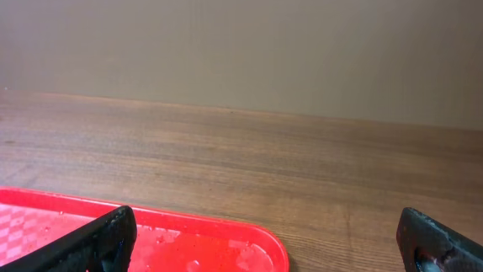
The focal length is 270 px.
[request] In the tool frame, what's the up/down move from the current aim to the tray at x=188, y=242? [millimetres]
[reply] down by 176mm
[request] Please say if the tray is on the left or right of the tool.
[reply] left
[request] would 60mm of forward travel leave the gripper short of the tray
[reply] yes
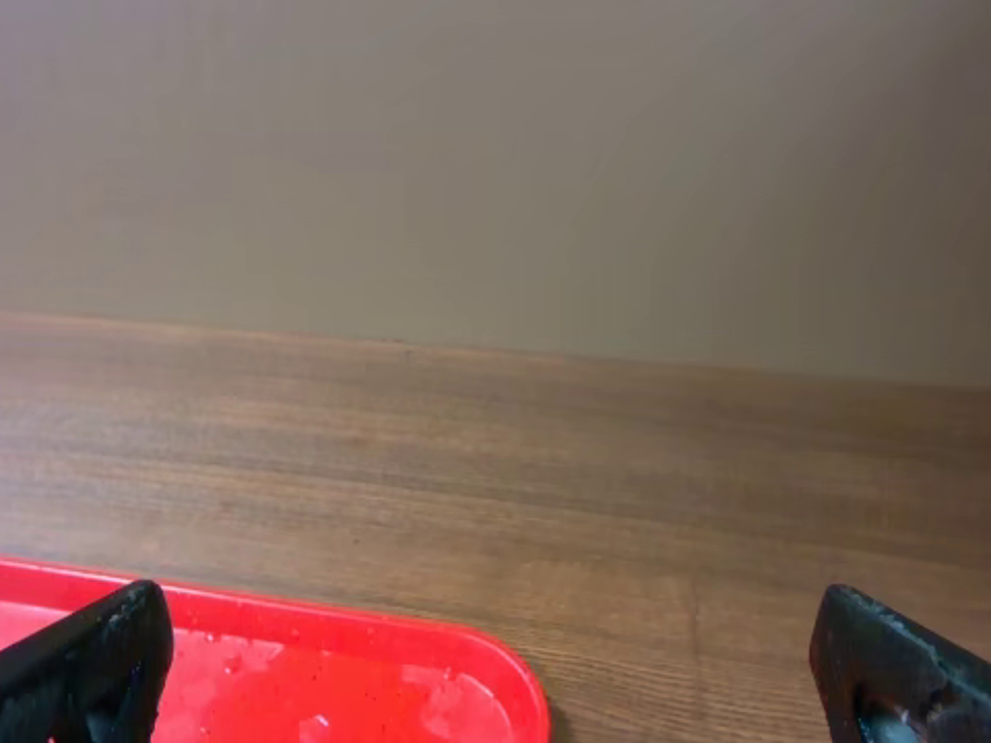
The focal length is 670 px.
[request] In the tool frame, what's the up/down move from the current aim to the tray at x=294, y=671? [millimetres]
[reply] down by 176mm
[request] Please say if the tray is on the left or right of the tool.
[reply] left
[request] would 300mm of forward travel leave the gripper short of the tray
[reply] no
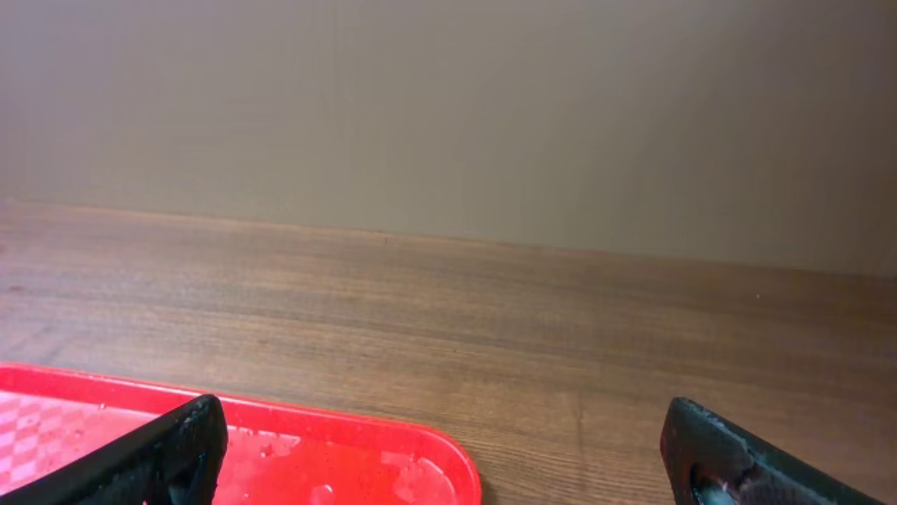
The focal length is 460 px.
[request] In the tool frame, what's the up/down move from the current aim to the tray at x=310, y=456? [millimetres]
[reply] down by 176mm
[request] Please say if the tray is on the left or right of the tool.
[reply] left
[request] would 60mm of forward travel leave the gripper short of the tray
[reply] yes
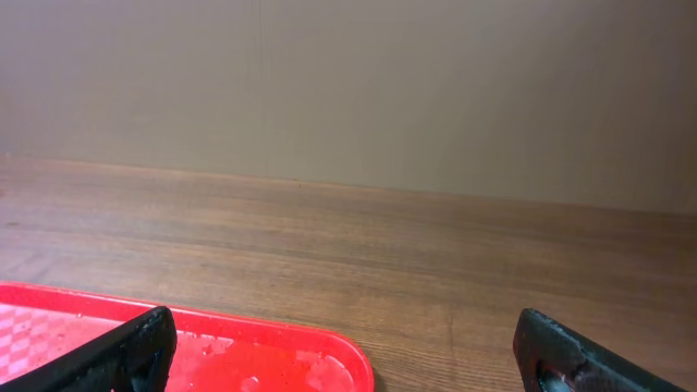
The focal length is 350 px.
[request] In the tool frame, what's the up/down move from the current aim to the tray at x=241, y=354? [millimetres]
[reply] down by 176mm
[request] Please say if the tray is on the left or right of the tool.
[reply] left
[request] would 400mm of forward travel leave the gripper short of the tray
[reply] no
